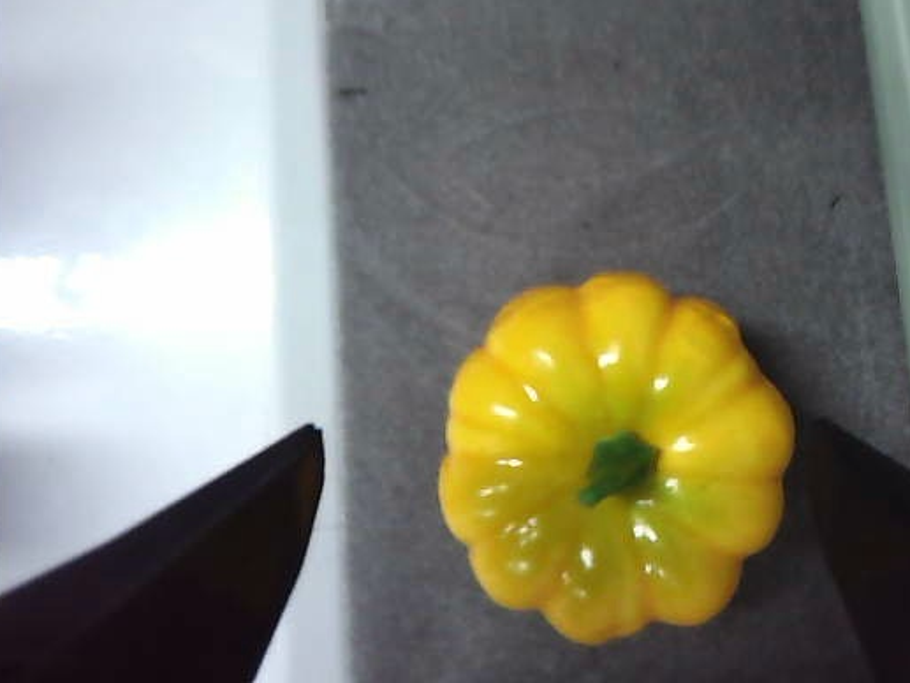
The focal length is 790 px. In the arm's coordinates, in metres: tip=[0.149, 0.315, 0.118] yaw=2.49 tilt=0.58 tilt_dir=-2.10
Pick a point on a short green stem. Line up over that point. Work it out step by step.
Short green stem: pixel (623, 462)
Where the gripper would land: (583, 443)
Error right in the image ≈ 0.009 m
Error up in the image ≈ -0.003 m
Image right, in the arm's axes = (cos(yaw), sin(yaw)) = (cos(2.49), sin(2.49)) = (-0.795, 0.606)
Image up, in the arm's axes = (-sin(yaw), cos(yaw)) = (-0.606, -0.795)
Move = error right × image right + error up × image up = 0.009 × (-0.795, 0.606) + (-0.003) × (-0.606, -0.795) = (-0.005, 0.008) m
Goal = tip + move = (0.149, 0.315) + (-0.005, 0.008) = (0.144, 0.323) m
Distance to move = √((-0.005)² + 0.008²) = 0.009 m
Lined up already (within 0.02 m)? 0.009 < 0.02, so yes
